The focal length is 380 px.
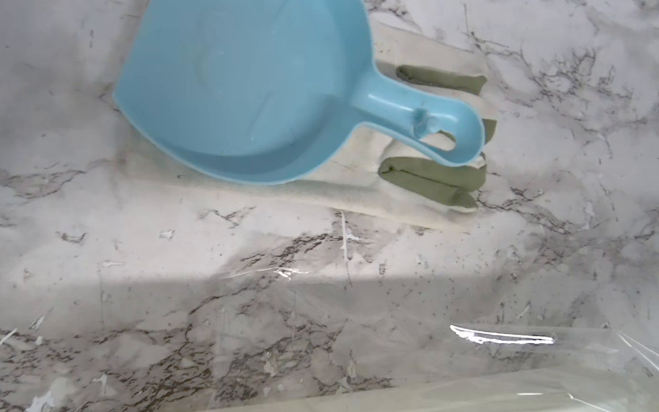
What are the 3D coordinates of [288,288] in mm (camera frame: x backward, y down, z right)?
(-232, 48, -27)

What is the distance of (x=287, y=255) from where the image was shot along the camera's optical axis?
0.234 meters

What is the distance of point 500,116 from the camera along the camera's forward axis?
34.5cm

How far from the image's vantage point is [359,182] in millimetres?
259

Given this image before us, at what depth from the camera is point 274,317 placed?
22.4 centimetres

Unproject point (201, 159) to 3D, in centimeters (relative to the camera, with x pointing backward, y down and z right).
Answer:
(-20.4, -2.4, -7.2)

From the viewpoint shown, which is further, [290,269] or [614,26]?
[614,26]

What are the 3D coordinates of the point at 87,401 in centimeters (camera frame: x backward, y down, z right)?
(-16.8, 9.3, -12.2)

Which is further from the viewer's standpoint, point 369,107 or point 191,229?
point 369,107

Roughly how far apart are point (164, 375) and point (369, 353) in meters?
0.130

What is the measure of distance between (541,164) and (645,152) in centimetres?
14.7

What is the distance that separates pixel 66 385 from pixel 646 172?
0.517 meters

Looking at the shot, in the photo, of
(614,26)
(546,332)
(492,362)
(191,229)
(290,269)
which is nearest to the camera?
(191,229)

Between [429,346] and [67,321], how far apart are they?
229mm

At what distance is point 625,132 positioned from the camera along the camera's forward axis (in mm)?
427

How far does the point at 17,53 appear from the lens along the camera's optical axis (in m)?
0.174

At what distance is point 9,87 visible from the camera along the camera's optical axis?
6.71 inches

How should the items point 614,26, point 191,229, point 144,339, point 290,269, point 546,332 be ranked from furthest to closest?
point 614,26, point 546,332, point 290,269, point 191,229, point 144,339

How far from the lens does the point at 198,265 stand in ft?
0.676

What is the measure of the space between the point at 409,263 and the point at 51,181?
227 millimetres

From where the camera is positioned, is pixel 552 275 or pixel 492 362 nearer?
pixel 492 362

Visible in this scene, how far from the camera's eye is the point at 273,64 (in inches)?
9.13

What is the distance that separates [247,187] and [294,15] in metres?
0.103
